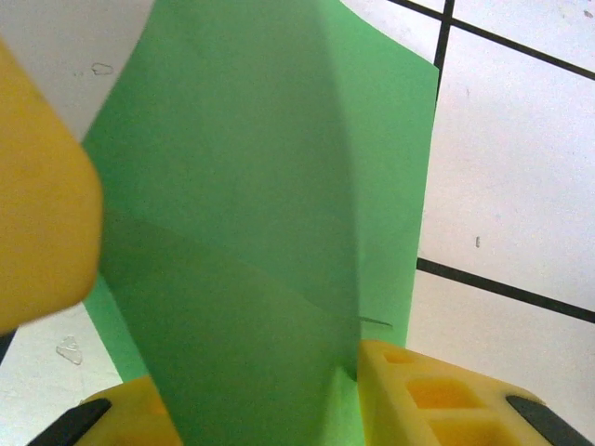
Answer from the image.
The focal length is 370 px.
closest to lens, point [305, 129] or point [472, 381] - Point [472, 381].
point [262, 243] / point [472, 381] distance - 63mm.
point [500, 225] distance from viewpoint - 126mm.
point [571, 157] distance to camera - 139mm.
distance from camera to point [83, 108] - 110mm.
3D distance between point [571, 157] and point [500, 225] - 45mm.
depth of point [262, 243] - 108mm.
